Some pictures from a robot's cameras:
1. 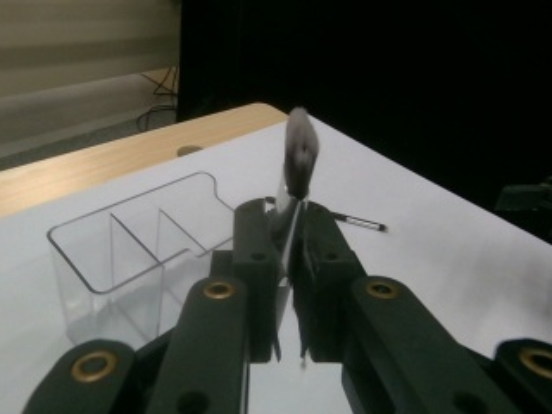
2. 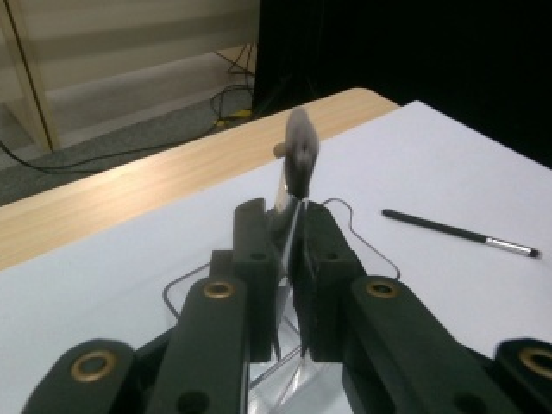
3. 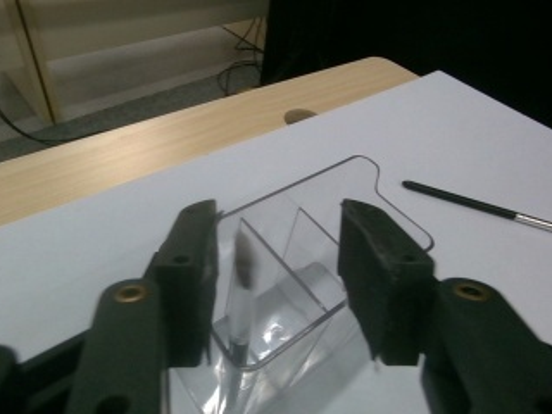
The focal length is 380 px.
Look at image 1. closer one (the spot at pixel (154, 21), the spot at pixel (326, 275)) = the spot at pixel (326, 275)
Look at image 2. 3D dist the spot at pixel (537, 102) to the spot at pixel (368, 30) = 21.2 inches
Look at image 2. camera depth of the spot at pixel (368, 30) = 48.0 inches
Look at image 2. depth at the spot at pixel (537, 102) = 36.5 inches
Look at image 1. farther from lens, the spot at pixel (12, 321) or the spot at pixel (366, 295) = the spot at pixel (12, 321)
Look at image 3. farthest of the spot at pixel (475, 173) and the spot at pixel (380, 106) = the spot at pixel (380, 106)
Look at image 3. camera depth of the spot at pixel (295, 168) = 13.9 inches
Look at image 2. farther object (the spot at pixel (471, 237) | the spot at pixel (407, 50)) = the spot at pixel (407, 50)
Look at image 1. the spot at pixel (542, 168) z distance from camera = 36.2 inches
